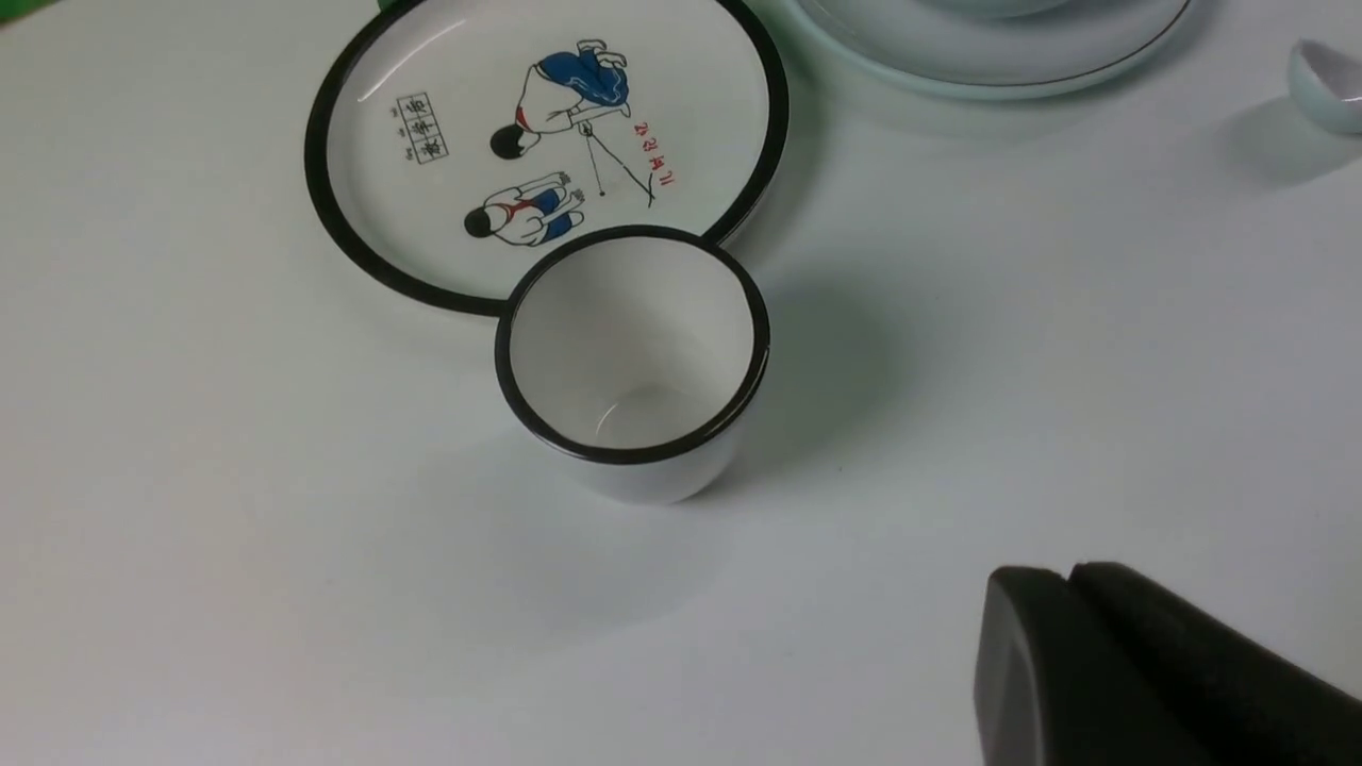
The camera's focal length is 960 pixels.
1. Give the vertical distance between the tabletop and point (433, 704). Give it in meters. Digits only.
0.000
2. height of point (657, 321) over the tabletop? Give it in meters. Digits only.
0.042
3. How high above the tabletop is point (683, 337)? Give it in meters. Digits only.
0.036
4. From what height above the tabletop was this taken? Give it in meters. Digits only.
0.304
